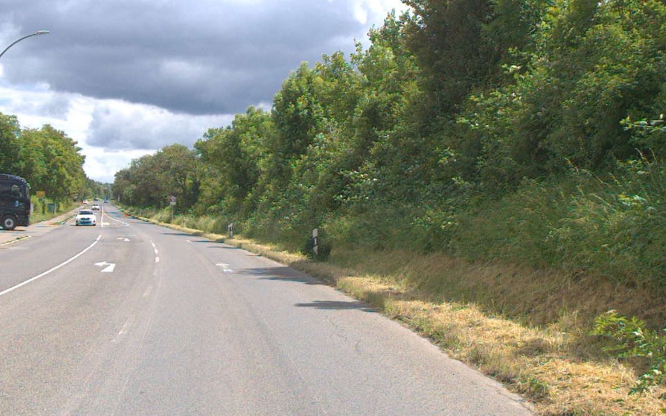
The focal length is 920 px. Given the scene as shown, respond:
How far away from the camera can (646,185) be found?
11432mm

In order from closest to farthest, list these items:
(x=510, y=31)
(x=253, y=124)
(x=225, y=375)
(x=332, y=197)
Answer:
(x=225, y=375) → (x=510, y=31) → (x=332, y=197) → (x=253, y=124)

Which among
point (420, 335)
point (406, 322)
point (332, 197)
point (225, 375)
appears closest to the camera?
point (225, 375)

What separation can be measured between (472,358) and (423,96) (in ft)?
66.5

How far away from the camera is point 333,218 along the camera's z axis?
31.3 meters

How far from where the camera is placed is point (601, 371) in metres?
7.87

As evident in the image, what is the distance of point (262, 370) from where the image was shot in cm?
880

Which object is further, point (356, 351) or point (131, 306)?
point (131, 306)

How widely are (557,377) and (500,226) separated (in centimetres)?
779

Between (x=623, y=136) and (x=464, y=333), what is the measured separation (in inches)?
183

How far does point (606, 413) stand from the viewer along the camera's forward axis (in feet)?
22.2

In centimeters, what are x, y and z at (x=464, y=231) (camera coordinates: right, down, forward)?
(242, 42, 1731)

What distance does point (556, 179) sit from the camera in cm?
1488

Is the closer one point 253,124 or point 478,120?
point 478,120

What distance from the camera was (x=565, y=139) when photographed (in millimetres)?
15646

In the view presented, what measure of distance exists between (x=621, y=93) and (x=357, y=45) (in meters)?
31.5

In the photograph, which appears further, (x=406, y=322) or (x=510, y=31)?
(x=510, y=31)

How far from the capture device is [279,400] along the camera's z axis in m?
7.45

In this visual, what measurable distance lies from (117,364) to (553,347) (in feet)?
14.2

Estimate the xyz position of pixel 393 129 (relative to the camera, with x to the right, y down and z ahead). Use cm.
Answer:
(217, -271, 3343)

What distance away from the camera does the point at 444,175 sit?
2239 cm

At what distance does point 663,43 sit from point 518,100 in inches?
198

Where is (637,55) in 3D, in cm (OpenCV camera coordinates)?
(434, -207, 1346)
